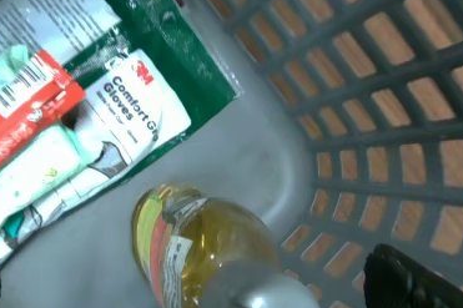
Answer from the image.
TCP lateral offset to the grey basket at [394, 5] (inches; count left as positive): -3.4
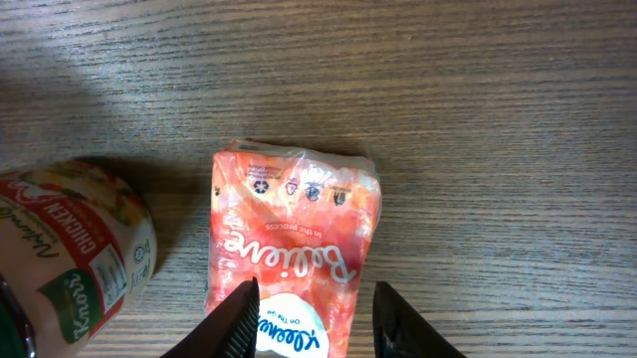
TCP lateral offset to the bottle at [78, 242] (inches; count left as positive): +2.8
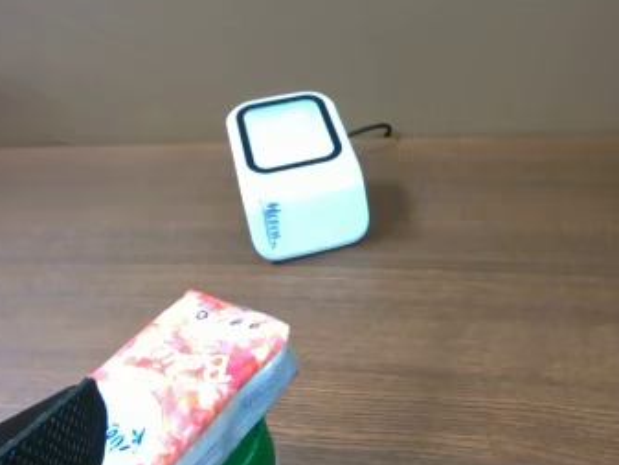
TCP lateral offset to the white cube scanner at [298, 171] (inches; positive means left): +2.8
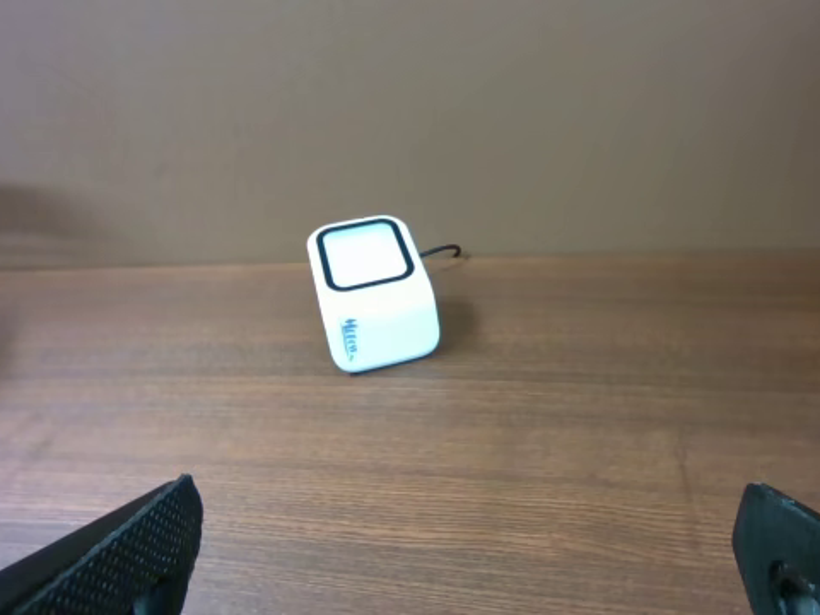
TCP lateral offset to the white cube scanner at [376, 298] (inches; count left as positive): +2.9
